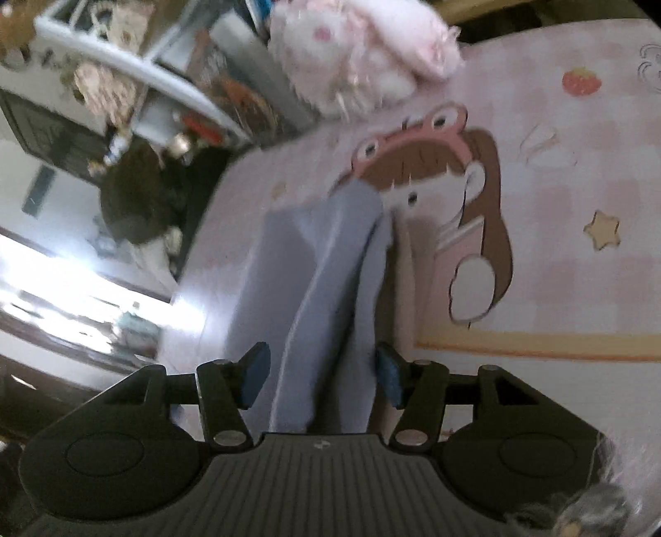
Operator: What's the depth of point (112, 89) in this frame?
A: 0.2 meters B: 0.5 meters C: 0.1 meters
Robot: B
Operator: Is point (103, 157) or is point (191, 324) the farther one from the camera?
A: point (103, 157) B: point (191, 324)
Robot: A
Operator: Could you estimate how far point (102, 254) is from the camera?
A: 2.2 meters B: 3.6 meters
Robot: A
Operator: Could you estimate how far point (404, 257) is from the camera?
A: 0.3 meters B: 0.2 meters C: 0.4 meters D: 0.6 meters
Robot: B
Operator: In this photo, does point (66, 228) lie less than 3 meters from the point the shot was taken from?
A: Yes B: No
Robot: A
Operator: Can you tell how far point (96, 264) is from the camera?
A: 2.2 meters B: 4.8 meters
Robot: A
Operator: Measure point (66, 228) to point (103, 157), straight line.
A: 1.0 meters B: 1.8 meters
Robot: A
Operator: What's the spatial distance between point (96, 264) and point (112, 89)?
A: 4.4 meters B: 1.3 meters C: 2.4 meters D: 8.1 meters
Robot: C
